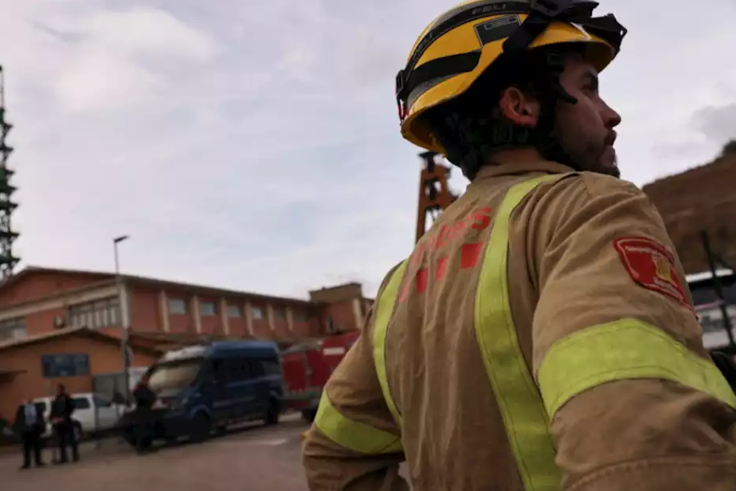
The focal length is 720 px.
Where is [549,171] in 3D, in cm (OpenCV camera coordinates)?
(39, -16, 155)

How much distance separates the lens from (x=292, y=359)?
23003mm

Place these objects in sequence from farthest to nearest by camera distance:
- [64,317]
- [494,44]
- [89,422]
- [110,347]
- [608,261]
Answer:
[64,317] > [110,347] > [89,422] > [494,44] > [608,261]

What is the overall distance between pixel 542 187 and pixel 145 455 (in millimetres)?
17455

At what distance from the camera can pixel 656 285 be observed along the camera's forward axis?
3.40ft

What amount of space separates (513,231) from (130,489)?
1147cm

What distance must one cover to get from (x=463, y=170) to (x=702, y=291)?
10968 mm

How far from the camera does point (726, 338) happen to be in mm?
10895

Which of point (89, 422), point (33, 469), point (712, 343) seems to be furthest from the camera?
point (89, 422)

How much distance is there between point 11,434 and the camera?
25204 millimetres

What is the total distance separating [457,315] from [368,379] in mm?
527

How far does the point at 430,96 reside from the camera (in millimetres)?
1657

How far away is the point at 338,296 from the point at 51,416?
36394mm

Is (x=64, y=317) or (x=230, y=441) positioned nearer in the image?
(x=230, y=441)

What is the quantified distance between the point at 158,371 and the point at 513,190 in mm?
19968

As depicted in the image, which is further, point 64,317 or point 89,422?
point 64,317

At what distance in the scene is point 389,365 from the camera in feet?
5.29

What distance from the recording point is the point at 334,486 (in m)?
1.80

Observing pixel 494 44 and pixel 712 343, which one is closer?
pixel 494 44

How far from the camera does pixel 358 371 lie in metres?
1.82

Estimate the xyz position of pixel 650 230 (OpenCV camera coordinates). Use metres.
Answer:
(0.44, -0.02, 1.11)

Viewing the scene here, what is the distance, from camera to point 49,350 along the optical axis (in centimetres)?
2838

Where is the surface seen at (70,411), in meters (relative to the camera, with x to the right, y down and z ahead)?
(-7.36, 4.11, 17.60)
